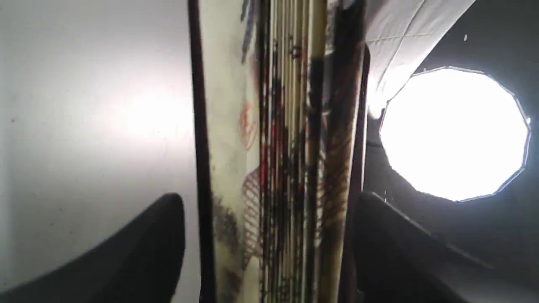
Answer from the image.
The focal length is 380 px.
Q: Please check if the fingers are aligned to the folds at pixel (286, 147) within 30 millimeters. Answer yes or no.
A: Yes.
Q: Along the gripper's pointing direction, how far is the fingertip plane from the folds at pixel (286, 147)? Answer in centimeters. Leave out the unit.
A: 3.1
